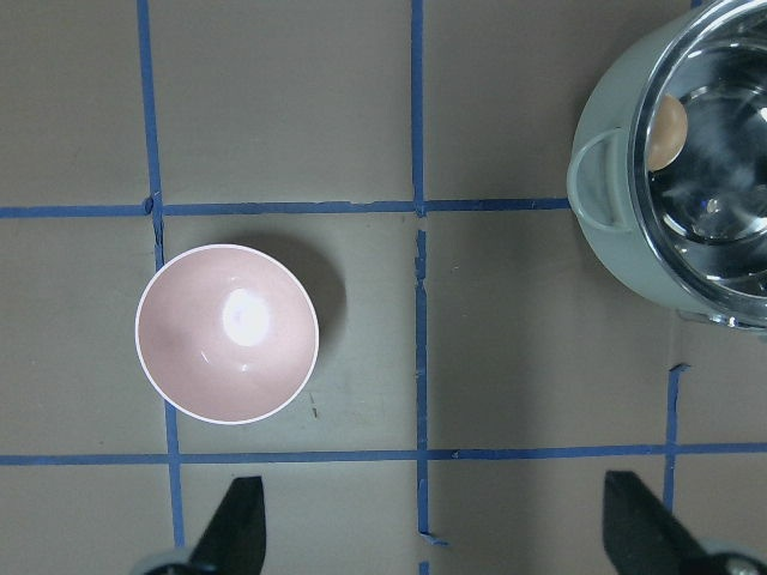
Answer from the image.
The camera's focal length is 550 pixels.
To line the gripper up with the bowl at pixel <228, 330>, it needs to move 0.159 meters left.
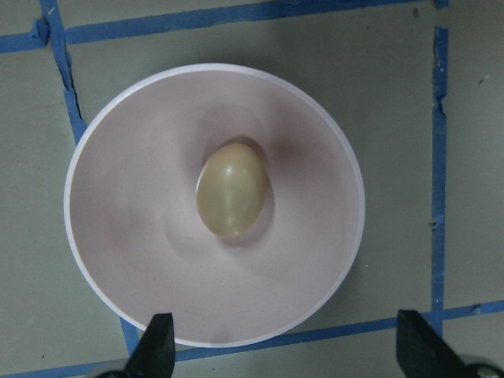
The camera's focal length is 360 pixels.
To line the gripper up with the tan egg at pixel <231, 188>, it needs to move 0.025 meters left.
